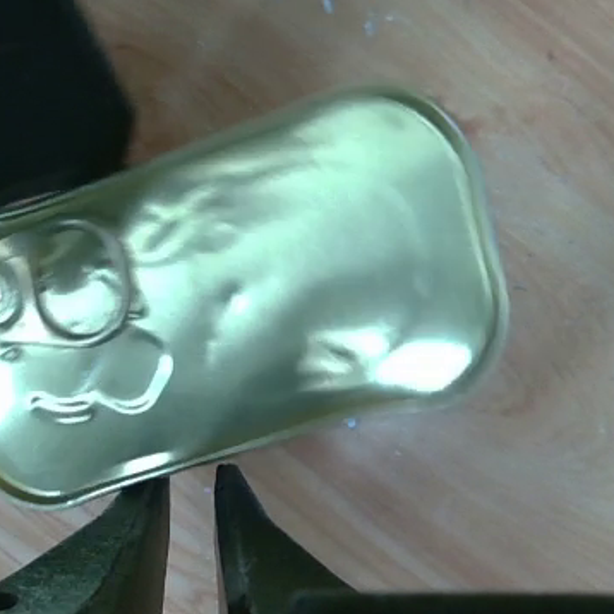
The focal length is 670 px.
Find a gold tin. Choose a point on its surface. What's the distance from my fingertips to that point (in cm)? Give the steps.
Where the fingertips would meet: at (190, 481), depth ≈ 14.9 cm
Gold tin: at (287, 276), depth ≈ 11.1 cm
Forward = object depth − fingertip depth = 11.1 − 14.9 = -3.8 cm
Right of the fingertips ≈ 1.8 cm
Down from the fingertips ≈ -3.9 cm
Total distance = √(forward² + right² + down²) = √((-3.8)² + 1.8² + (-3.9)²) = 5.7 cm
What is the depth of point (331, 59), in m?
0.15
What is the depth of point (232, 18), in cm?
15.3
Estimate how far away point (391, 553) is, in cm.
17.3
